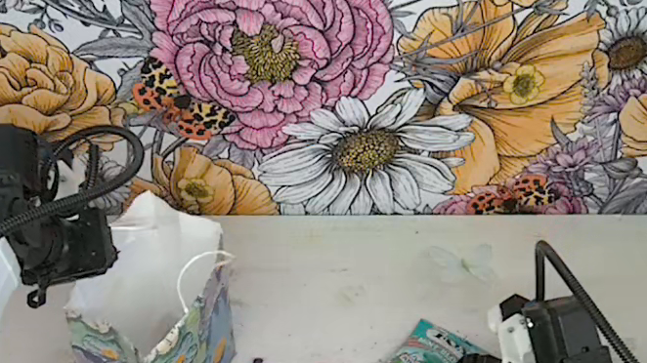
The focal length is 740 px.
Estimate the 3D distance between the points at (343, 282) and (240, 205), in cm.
23.3
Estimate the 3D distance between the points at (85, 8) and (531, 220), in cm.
78.0
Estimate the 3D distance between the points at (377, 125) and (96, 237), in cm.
52.7
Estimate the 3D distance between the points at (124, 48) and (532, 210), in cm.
71.3
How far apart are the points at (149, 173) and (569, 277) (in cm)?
75.3
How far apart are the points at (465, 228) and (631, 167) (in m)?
0.28
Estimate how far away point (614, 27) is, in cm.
101.6
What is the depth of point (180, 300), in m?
0.77
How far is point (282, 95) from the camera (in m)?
1.09
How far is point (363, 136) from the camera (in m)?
1.15
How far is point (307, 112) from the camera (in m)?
1.11
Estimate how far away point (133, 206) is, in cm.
89.5
